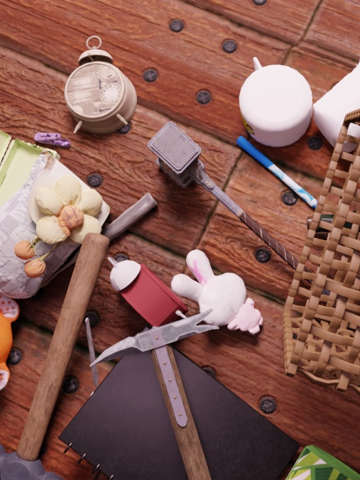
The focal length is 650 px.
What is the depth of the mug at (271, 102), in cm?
84.9
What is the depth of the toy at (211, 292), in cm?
80.3
